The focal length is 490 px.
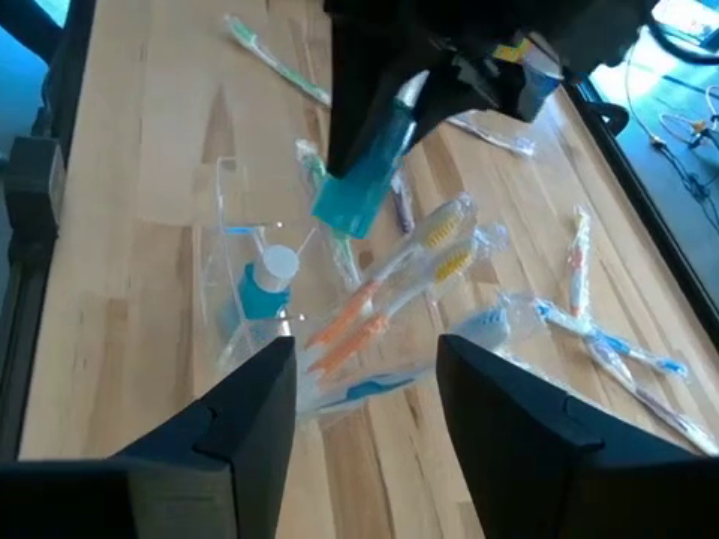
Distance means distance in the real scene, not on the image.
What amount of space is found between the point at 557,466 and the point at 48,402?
0.984ft

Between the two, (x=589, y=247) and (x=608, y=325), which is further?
(x=589, y=247)

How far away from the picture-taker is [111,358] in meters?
0.300

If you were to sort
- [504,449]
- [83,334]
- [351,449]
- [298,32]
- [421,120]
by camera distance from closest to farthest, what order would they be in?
[504,449] → [421,120] → [83,334] → [351,449] → [298,32]

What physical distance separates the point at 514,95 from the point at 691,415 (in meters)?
0.454

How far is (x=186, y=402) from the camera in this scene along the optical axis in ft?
1.010

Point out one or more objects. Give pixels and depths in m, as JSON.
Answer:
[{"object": "tube", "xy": [349, 196], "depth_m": 0.245}]

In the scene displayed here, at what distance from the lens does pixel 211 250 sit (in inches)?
14.79

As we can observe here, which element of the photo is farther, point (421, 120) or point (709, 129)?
point (709, 129)

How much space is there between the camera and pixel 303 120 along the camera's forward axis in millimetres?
508

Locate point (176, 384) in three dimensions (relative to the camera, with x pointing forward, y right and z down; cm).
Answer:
(31.0, -12.1, 7.6)

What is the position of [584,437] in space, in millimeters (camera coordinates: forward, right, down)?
(63, 28, 21)

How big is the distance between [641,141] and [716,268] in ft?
3.155

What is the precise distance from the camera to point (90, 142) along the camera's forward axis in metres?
0.375

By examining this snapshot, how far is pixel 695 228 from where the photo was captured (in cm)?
286.8

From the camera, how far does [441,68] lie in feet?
0.795

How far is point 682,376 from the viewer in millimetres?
565

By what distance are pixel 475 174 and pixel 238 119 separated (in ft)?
0.958
